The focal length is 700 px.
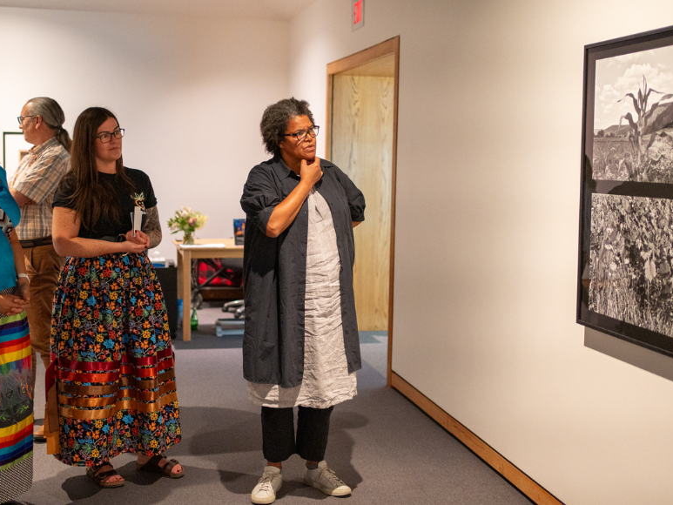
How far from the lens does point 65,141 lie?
3.49 meters

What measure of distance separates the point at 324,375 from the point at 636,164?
1.30 meters

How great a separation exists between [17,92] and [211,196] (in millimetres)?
2175

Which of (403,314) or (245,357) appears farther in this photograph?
(403,314)

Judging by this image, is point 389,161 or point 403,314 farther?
point 389,161

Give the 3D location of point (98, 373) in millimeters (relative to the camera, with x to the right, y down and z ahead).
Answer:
(-914, 464, 2677)

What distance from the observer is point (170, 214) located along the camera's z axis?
748 cm

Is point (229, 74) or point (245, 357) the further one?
point (229, 74)

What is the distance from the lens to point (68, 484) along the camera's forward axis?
293 centimetres

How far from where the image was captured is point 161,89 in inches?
287

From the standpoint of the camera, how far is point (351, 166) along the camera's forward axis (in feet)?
18.9

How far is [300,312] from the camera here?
2.63 m

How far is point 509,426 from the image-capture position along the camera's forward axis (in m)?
3.07

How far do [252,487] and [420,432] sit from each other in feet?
3.53

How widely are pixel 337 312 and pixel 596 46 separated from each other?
51.4 inches

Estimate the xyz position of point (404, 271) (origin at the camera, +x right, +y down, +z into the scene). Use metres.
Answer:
(0.42, 0.11, 4.32)

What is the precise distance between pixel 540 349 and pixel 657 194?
0.92 meters

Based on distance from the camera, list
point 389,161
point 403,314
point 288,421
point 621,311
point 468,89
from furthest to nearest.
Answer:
point 389,161 > point 403,314 > point 468,89 > point 288,421 > point 621,311

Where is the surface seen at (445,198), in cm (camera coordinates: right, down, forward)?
(58, -28, 374)

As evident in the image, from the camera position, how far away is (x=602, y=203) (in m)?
2.39

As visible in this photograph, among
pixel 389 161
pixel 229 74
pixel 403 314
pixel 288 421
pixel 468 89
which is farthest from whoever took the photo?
pixel 229 74

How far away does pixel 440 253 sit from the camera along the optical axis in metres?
3.80

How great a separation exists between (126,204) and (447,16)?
199cm
